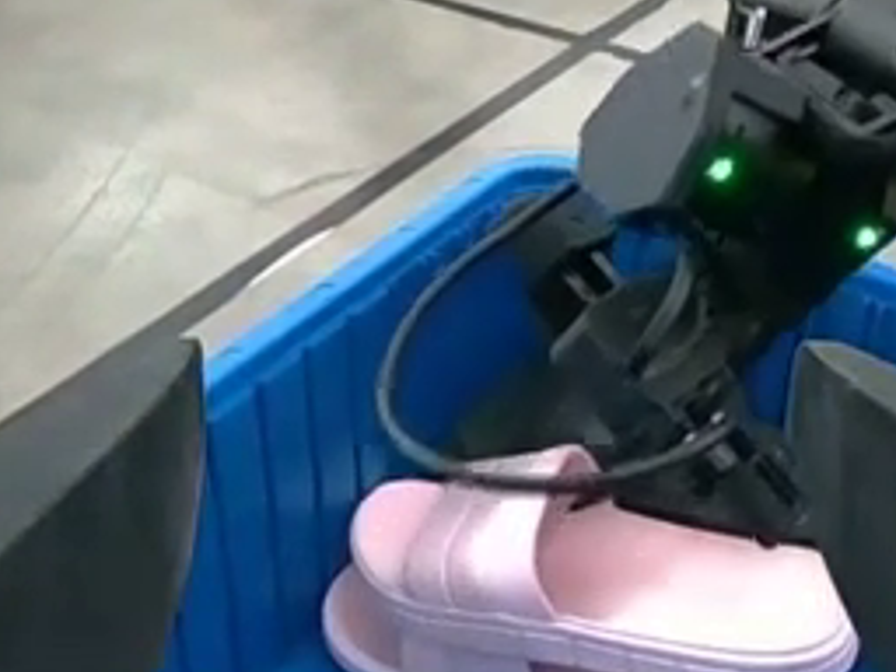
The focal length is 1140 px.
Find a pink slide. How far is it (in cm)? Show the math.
Location: (610, 593)
Endpoints: (590, 667), (618, 509)
Size in pixels = sqrt((618 - 590)**2 + (667 - 509)**2) = 160 px
Physical size ~ 7.4 cm
Distance = focal length * physical size / size in pixels = 1140 * 7.4 / 160 = 52.7 cm
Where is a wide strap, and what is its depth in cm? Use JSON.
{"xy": [470, 561], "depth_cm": 52.0}
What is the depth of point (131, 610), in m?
0.085
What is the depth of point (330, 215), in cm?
252.5
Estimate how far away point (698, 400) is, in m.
0.443
